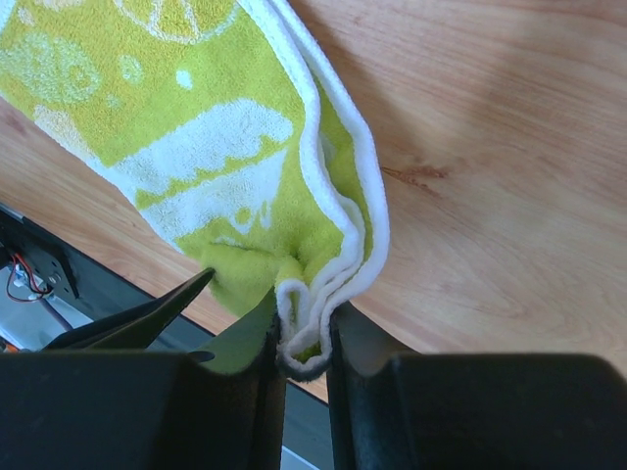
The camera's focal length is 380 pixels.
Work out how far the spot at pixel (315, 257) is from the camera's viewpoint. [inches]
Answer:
5.3
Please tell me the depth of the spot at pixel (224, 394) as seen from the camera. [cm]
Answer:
4.6
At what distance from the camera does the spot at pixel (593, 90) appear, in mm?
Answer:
95
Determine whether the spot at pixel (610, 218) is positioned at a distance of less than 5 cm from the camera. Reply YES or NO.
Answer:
NO.
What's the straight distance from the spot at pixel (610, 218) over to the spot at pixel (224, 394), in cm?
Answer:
12.2
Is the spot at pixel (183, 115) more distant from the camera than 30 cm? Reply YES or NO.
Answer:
NO.
